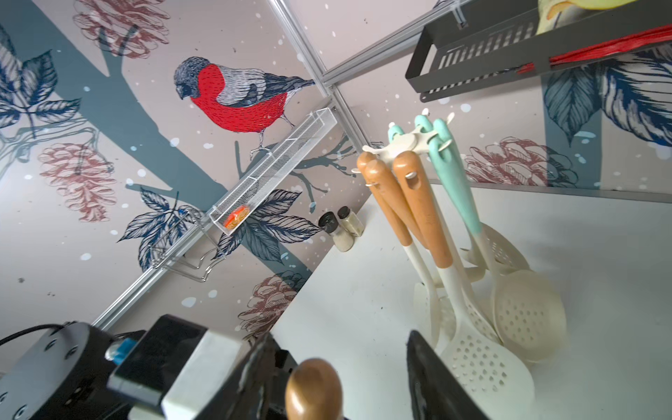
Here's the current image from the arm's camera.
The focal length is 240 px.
<question>Longest visible extent of the kitchen utensil rack at <253, 188>?</question>
<answer>around 46.2 centimetres</answer>
<question>Could you estimate how far the kitchen utensil rack at <253, 188> is from the camera?</question>
<answer>Estimated at 66.8 centimetres.</answer>
